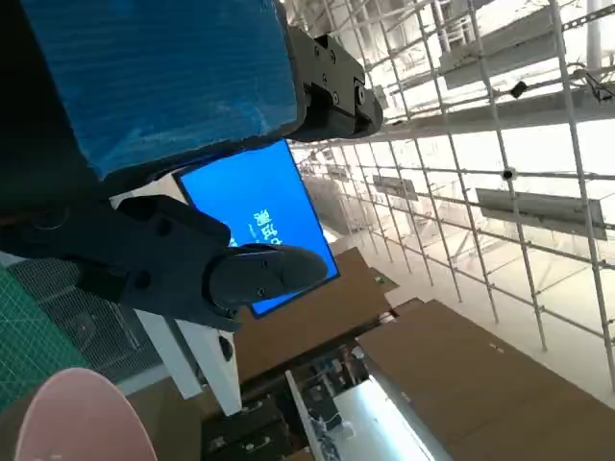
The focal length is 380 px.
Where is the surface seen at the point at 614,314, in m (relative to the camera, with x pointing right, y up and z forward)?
(2.226, -0.590, 2.696)

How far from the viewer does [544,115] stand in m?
2.45

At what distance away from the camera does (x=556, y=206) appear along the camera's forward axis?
9.265 feet

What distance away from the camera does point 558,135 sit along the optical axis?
261.8 cm

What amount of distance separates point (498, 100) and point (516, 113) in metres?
0.22

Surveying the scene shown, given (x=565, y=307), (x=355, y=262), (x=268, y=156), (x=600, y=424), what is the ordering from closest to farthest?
1. (x=268, y=156)
2. (x=600, y=424)
3. (x=565, y=307)
4. (x=355, y=262)

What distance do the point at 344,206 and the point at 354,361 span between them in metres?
2.71

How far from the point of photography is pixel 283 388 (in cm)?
306.9

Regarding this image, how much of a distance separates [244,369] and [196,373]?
7.827 ft

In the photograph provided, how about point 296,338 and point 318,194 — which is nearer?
point 296,338

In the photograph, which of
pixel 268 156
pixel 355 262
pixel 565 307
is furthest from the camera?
pixel 355 262

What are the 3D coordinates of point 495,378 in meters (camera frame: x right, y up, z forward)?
(1.331, -1.028, 2.631)

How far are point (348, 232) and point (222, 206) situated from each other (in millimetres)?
4776

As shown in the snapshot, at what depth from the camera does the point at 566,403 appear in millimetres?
2314

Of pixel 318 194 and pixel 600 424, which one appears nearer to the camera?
pixel 600 424

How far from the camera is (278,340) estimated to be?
3589 millimetres

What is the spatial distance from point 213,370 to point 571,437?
2176 millimetres

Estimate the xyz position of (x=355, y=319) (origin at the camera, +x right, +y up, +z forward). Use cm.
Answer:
(49.6, -88.1, 384.6)

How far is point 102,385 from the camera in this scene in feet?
1.03

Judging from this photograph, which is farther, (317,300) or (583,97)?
(317,300)

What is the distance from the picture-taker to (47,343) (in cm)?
44.4

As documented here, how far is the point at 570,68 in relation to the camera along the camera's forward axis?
7.287 feet

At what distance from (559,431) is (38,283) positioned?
270.6 centimetres
